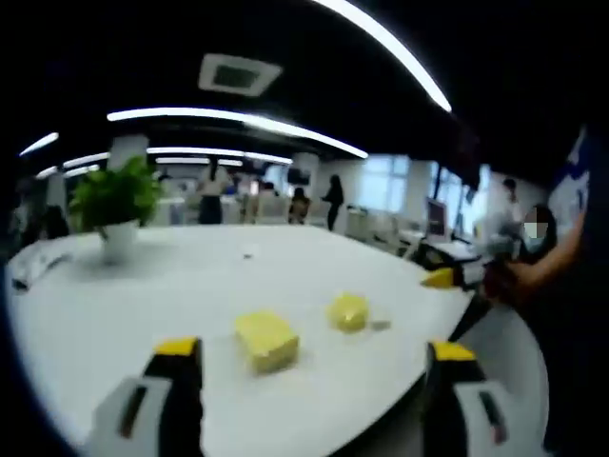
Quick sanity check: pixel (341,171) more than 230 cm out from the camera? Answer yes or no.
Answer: Yes.
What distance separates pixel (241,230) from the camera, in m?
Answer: 1.018
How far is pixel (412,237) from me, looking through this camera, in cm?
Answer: 209.1
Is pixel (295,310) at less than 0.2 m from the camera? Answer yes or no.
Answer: No.
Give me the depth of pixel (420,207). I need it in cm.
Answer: 407.8
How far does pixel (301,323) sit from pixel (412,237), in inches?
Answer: 82.6
